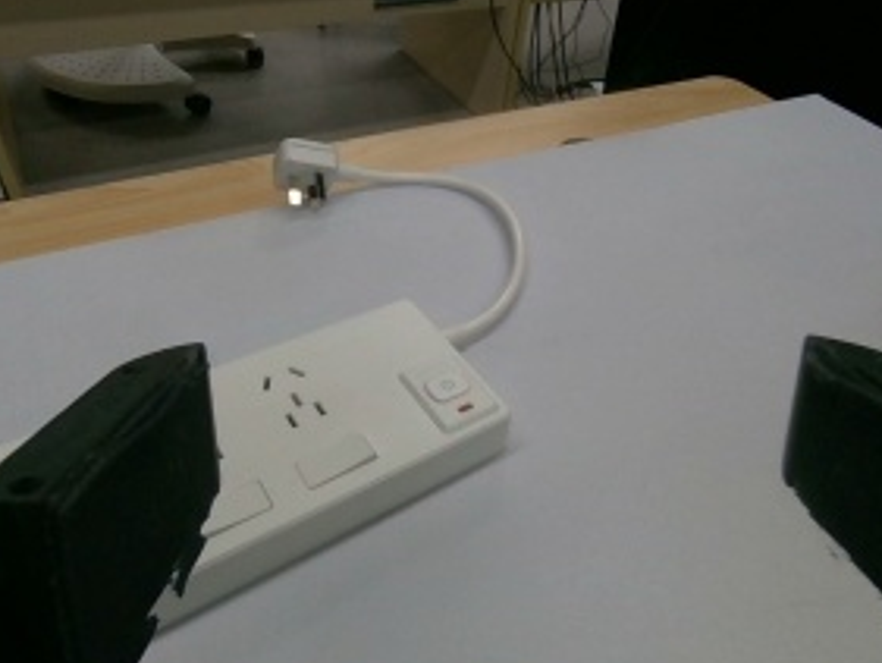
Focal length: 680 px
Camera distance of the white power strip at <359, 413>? about 28.2 cm
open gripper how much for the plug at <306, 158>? about 3.8 cm
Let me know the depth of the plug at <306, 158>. about 41.0 cm
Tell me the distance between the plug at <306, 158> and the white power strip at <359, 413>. about 19.3 cm
